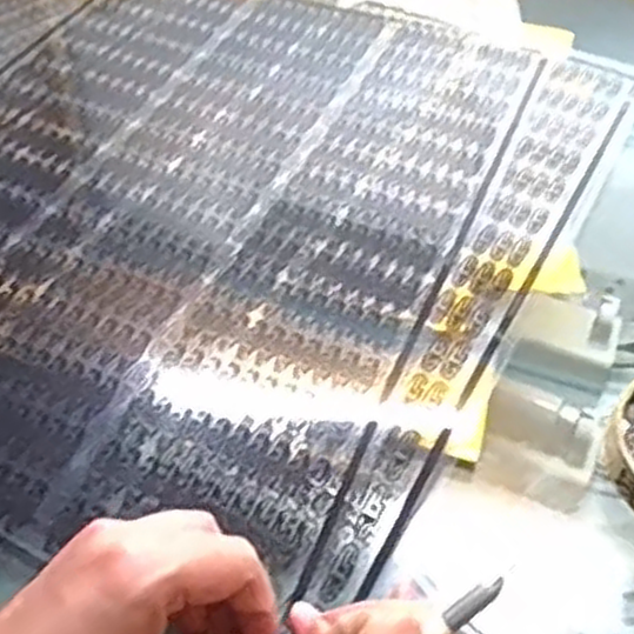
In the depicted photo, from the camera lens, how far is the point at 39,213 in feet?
1.653

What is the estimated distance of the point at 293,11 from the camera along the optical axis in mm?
643

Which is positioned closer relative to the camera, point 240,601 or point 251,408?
point 240,601

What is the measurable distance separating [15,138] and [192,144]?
0.368ft

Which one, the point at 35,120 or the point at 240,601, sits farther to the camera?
the point at 35,120

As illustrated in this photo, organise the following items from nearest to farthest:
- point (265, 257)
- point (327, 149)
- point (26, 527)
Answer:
1. point (26, 527)
2. point (265, 257)
3. point (327, 149)

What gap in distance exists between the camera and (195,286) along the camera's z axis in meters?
0.463

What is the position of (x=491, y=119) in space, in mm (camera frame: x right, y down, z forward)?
(113, -128, 555)

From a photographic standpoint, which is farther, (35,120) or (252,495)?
(35,120)

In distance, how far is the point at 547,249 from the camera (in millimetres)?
477

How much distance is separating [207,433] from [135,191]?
17.5 cm

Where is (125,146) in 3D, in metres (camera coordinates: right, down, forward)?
(-0.119, -0.106, 0.542)

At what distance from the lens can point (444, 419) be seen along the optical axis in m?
0.410

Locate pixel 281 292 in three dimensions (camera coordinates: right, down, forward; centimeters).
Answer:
(-1.8, -1.3, 46.1)

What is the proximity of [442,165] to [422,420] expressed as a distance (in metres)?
0.186

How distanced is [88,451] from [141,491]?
0.105 ft

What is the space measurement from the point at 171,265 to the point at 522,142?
0.763 ft

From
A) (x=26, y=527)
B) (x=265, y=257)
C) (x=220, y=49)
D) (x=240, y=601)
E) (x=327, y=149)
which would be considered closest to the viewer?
(x=240, y=601)

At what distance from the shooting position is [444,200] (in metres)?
0.508

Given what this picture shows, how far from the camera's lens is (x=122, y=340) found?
44.4 cm

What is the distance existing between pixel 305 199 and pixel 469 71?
0.170m

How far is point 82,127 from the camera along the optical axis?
21.97 inches

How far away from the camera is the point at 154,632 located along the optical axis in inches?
12.14
